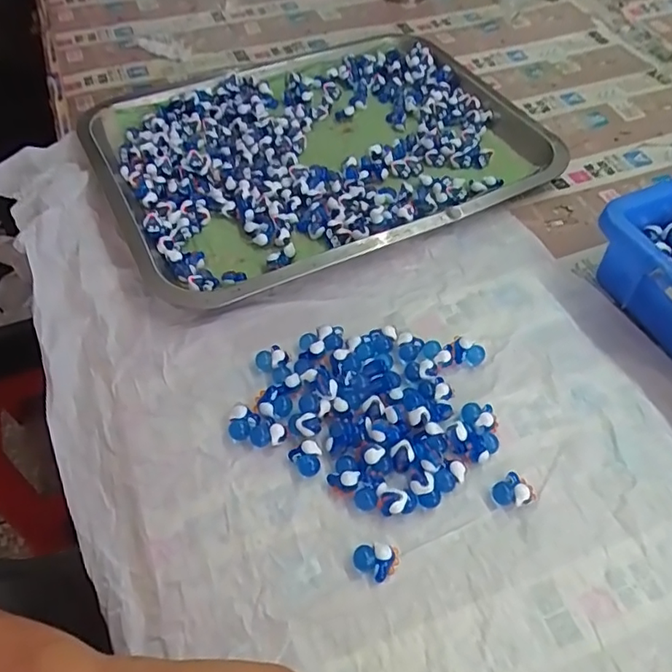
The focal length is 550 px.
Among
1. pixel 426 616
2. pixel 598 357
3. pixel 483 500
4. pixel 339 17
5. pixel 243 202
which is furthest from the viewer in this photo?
pixel 339 17

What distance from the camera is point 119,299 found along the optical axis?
14.68 inches

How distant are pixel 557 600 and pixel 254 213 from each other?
0.311m

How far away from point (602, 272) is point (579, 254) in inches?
1.31

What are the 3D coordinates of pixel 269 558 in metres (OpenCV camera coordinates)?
(-0.034, 0.112, 0.275)

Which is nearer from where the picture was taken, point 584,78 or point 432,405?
point 432,405

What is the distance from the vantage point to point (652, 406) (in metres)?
0.328

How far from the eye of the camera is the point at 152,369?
0.340 metres

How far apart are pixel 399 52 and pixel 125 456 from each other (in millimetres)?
458

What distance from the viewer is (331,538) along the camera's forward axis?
0.925 ft

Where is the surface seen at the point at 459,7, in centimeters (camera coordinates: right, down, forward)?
(14.4, -38.4, 64.0)

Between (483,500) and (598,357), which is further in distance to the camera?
(598,357)

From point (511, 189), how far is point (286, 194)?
0.175 metres

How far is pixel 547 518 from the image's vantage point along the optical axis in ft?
0.945

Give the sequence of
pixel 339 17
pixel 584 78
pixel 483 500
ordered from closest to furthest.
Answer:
pixel 483 500, pixel 584 78, pixel 339 17

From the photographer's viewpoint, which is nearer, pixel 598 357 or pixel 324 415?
pixel 324 415

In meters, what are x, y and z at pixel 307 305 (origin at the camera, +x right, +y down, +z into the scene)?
(-0.019, -0.020, 0.368)

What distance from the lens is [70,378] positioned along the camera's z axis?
13.53 inches

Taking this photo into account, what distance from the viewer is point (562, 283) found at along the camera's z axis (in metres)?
0.387

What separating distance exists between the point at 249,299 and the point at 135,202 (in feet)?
0.464

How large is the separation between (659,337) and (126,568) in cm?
34.1

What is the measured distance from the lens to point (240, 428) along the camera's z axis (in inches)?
12.26

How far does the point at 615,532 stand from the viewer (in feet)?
0.934
